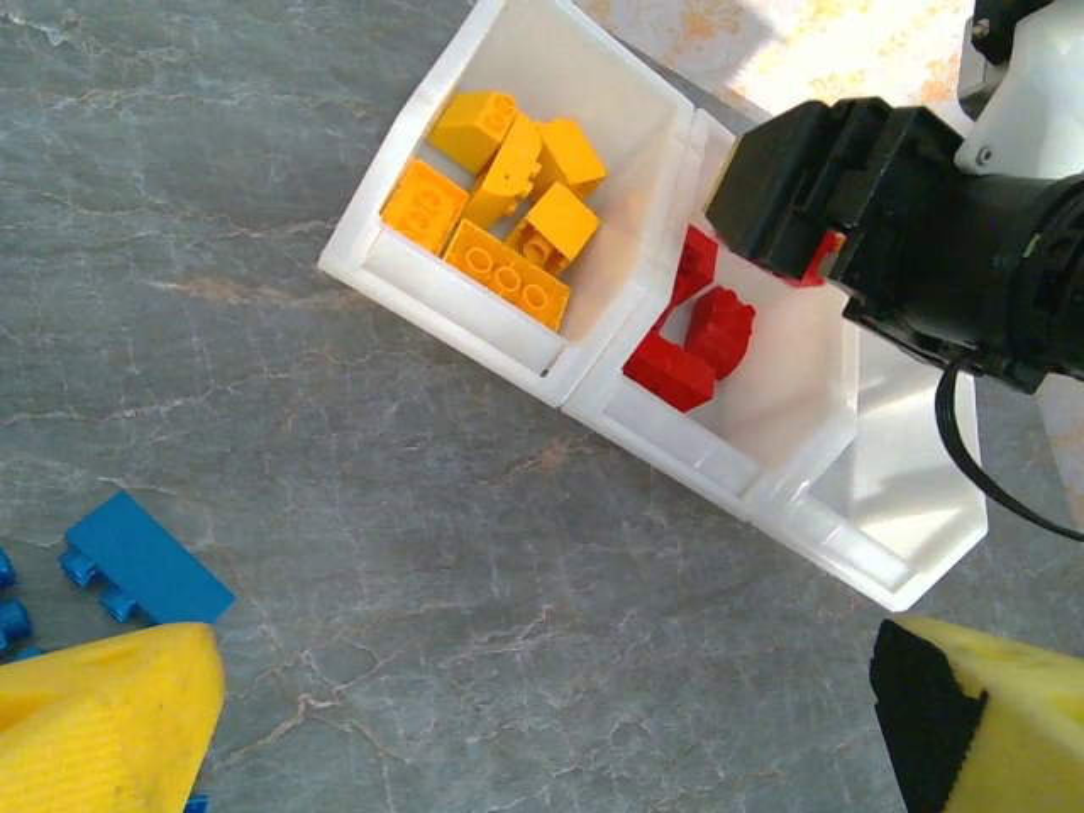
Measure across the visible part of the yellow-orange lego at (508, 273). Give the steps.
Physical size: about 6.3 cm
Edges: (453, 237), (563, 310)
Size in pixels = sqrt((563 - 453)^2 + (310 - 237)^2) = 132 px
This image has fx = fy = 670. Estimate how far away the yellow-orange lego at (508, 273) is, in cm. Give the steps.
Depth = focal length * physical size / size in pixels = 670 * 6.3 / 132 = 32.0 cm
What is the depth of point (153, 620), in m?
0.194
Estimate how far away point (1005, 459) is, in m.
0.573
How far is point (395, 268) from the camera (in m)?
0.269
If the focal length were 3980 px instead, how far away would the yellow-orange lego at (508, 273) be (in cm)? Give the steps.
Depth = focal length * physical size / size in pixels = 3980 * 6.3 / 132 = 190.0 cm
